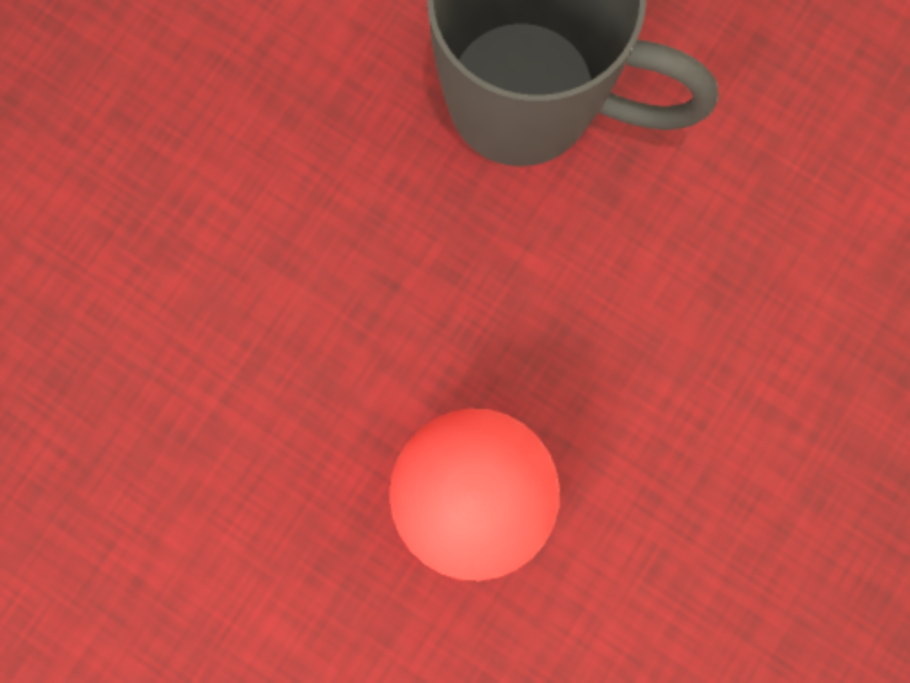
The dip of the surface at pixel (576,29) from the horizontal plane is 84 deg.
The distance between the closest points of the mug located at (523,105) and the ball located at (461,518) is 11 cm.
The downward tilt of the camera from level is 82 deg.
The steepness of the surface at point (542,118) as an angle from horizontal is 88 deg.
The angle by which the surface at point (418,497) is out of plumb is 50 deg.
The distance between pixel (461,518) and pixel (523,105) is 15 cm.
